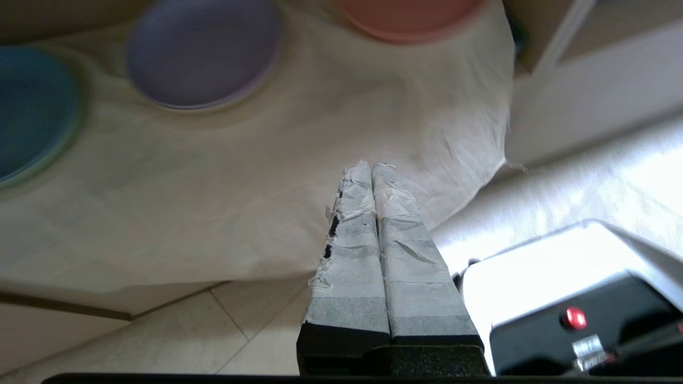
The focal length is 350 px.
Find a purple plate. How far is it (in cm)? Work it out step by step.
Location: (205, 43)
Opposite edges: (127, 54), (277, 54)
Apparent span = 277 − 127 = 150 px
Actual span ≈ 19.4 cm
Distance = focal length × actual span ÷ apparent span = 350 × 19.4 ÷ 150 = 45.3 cm
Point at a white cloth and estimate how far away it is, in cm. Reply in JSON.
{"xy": [181, 198], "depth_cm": 41.7}
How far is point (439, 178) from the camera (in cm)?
50.1
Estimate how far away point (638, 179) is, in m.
0.88
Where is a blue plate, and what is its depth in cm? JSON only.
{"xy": [39, 87], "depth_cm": 44.5}
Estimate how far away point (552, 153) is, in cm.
81.4
